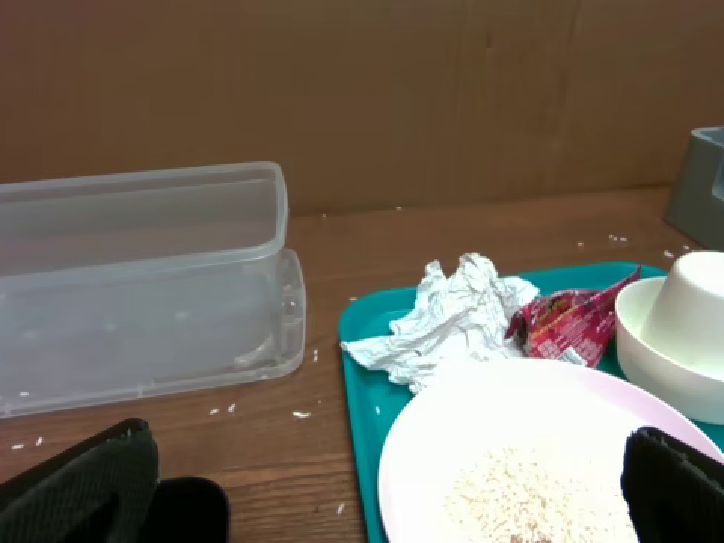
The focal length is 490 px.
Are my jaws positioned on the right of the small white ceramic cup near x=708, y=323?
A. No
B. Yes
A.
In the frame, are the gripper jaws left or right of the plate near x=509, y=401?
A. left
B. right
A.
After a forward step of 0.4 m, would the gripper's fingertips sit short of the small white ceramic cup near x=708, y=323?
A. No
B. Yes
A.
